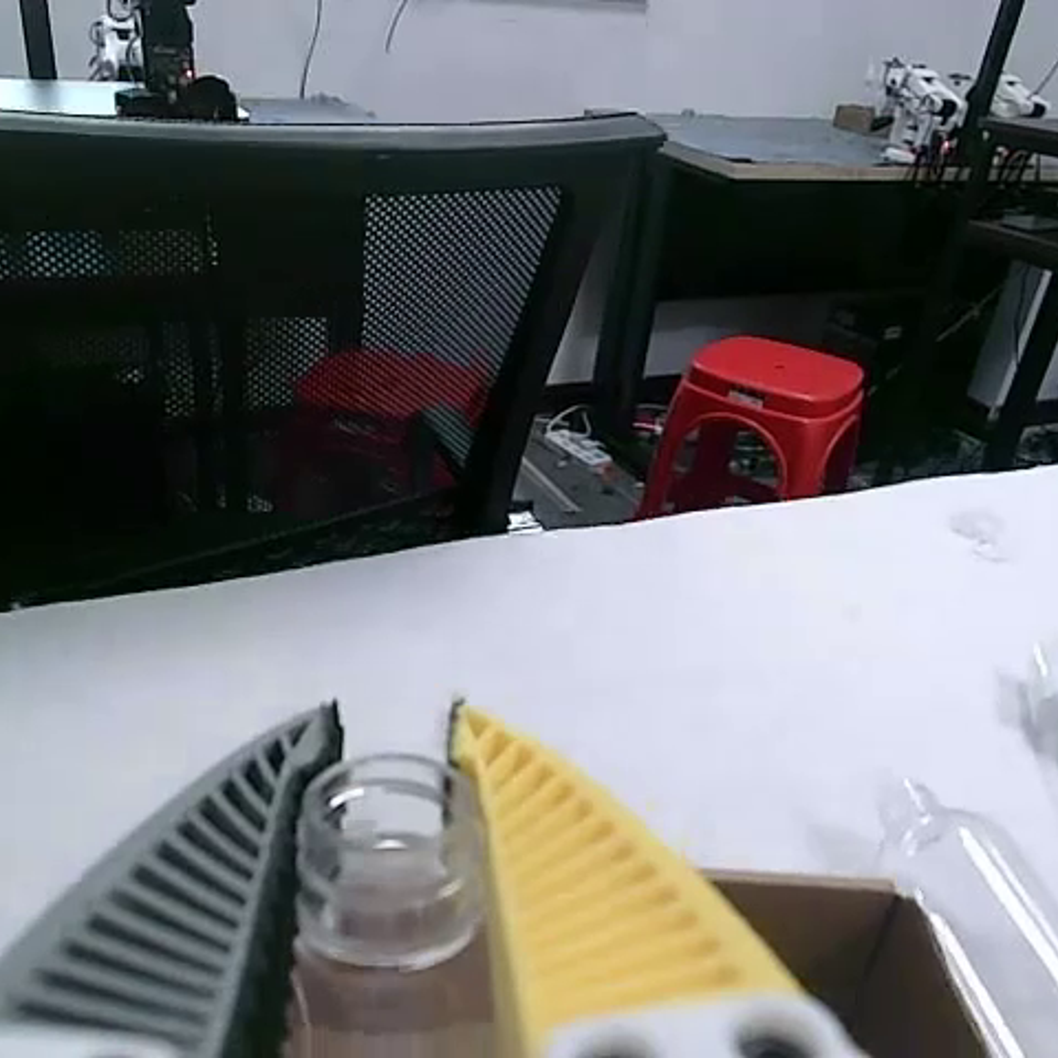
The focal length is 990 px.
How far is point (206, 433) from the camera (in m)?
0.555
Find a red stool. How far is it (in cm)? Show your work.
Location: (754, 422)
Edge pixels: (667, 420), (851, 463)
Size in pixels = √((851 - 667)² + (463 - 420)²) = 189 px
True size ≈ 30.4 cm
Distance = focal length × true size / size in pixels = 990 × 30.4 / 189 = 159.2 cm
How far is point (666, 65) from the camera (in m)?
2.005
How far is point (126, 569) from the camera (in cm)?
59.7
